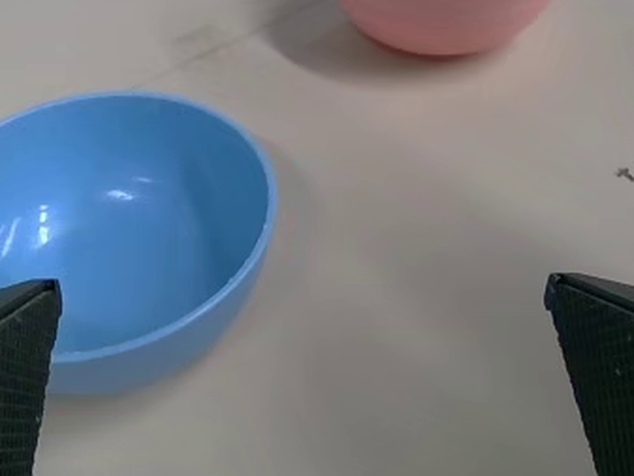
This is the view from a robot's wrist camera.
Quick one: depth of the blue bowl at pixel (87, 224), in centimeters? 30.2 centimetres
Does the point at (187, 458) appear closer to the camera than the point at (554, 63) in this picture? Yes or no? yes
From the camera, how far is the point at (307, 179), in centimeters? 34.0 centimetres
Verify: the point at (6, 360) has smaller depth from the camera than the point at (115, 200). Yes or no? yes
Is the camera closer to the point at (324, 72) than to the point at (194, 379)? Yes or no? no
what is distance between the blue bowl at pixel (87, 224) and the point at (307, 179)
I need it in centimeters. 10.0 centimetres
